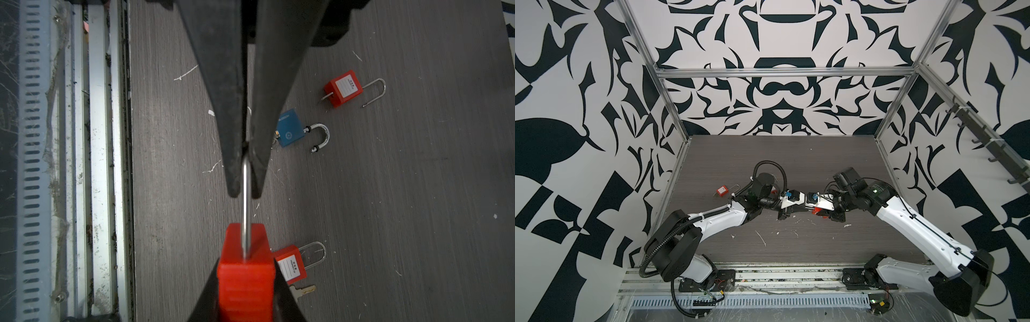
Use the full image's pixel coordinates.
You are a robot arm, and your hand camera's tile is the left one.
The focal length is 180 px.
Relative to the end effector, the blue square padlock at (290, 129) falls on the right.
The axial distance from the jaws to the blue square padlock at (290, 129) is 8.0in.
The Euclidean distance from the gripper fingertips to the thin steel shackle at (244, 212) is 1.5in.
